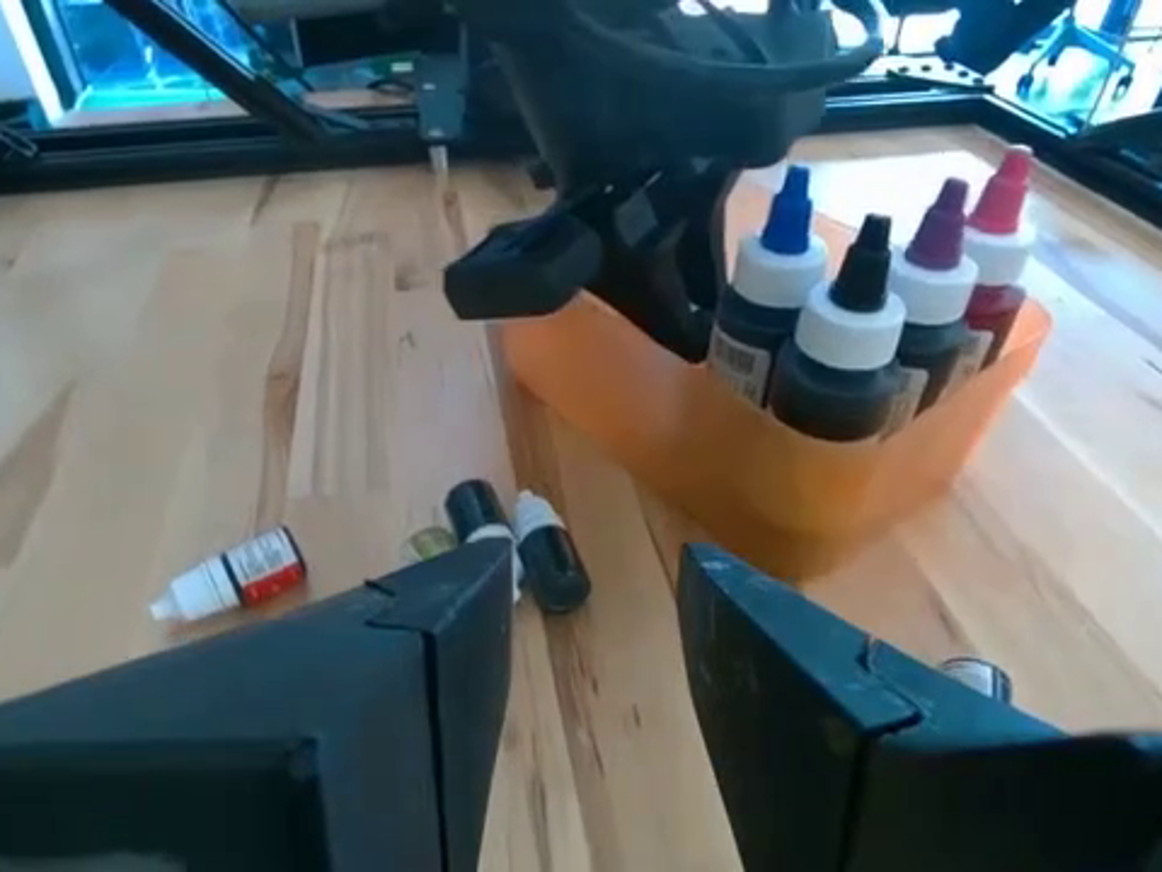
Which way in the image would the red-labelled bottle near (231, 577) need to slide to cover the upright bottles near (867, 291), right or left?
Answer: right
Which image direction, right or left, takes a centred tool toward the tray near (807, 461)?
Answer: right
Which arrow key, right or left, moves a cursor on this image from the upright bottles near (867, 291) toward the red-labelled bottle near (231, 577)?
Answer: left
